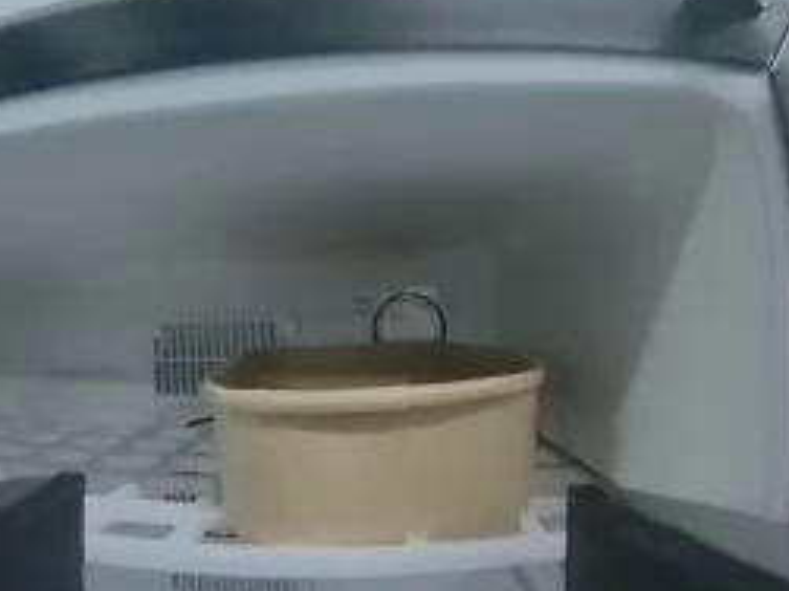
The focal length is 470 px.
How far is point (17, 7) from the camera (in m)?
0.414
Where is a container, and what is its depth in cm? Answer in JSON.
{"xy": [375, 444], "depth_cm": 11.6}
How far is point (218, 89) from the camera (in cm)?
9.8
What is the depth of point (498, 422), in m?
0.120
